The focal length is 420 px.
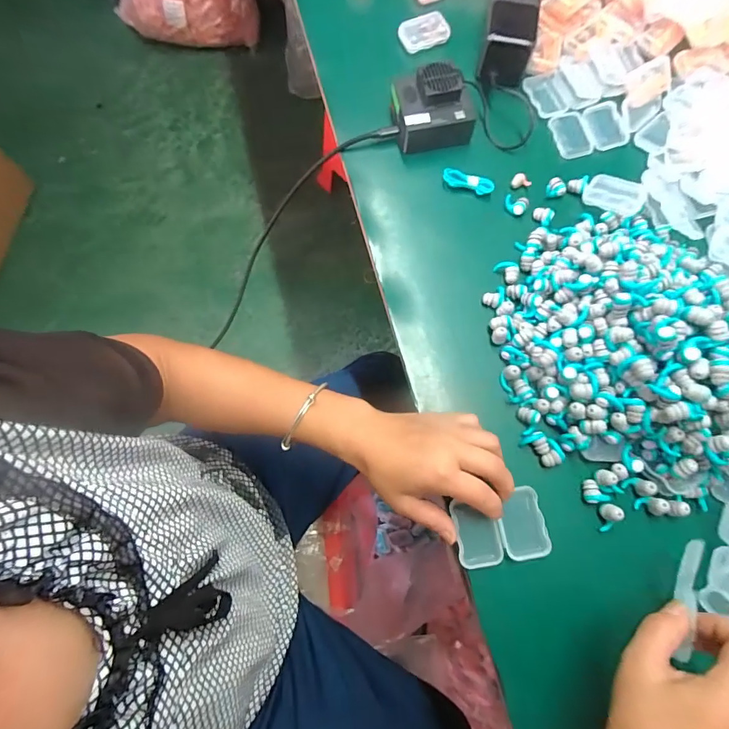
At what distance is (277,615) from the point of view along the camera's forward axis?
0.40 m

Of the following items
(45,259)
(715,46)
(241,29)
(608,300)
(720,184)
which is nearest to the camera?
(608,300)

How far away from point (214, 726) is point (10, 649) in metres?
0.16

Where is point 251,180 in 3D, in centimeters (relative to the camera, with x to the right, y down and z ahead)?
(-35.3, -57.5, 132.5)

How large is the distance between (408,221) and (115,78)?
1.65m

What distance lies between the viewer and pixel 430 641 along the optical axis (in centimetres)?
86.0

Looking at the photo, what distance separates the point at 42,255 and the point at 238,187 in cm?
61.5

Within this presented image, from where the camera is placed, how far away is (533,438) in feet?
1.20

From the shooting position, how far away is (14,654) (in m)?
0.17

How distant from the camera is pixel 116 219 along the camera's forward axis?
129.3 cm

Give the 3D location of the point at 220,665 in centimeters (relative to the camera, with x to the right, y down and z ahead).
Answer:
(-10.2, 21.4, 29.0)

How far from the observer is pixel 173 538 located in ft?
0.96

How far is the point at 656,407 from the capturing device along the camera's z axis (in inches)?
12.94

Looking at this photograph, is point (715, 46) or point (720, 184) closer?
point (720, 184)

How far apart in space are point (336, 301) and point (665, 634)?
1.06m

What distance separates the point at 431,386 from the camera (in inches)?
15.36

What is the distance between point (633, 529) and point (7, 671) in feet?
1.40

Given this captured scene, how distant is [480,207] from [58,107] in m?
1.74

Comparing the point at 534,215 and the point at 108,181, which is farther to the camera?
the point at 108,181

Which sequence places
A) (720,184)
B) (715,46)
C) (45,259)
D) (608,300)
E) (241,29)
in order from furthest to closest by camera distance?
(241,29) > (45,259) > (715,46) > (720,184) > (608,300)

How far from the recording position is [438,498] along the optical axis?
0.35m

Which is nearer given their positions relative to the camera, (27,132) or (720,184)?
(720,184)

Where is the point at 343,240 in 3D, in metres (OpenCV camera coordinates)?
(-0.062, -0.373, 1.268)
